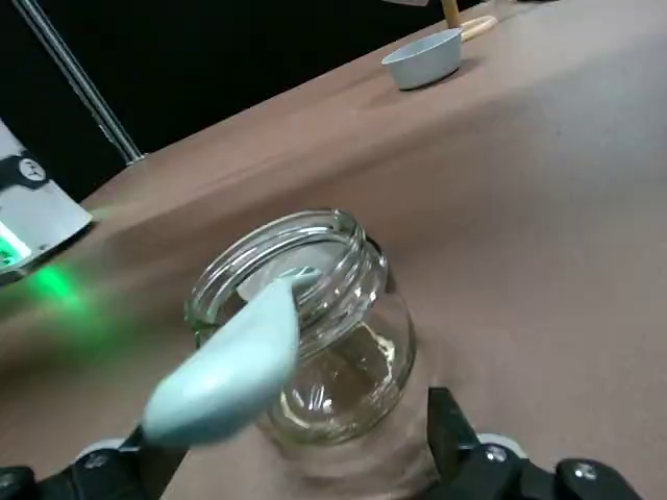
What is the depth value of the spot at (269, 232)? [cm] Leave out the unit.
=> 18.9
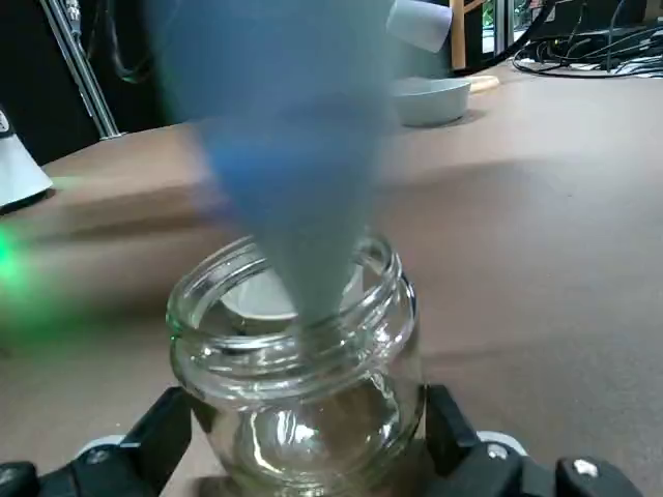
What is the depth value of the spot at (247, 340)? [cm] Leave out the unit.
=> 11.3
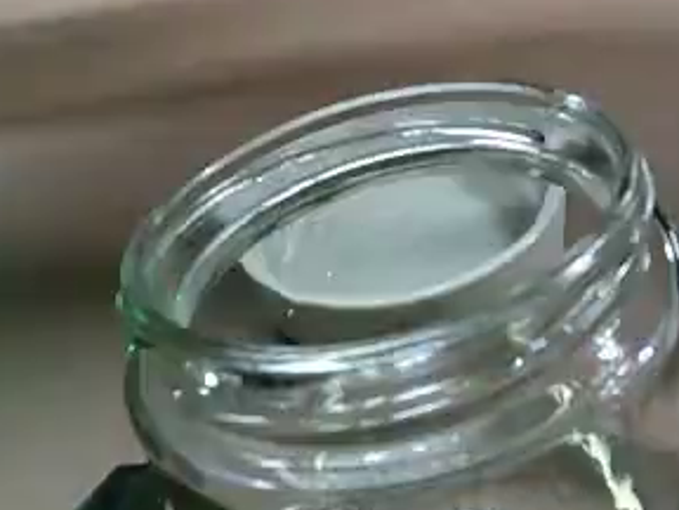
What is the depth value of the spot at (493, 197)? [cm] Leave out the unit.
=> 14.8
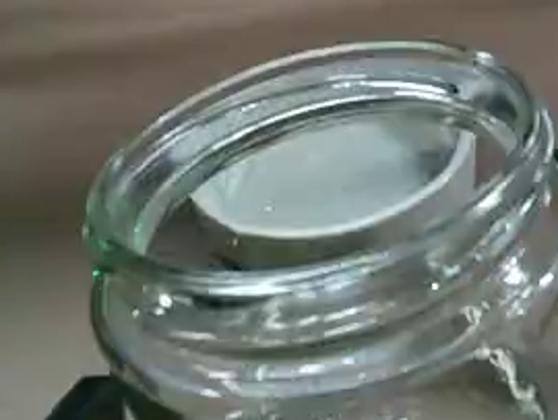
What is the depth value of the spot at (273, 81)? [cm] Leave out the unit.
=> 16.6
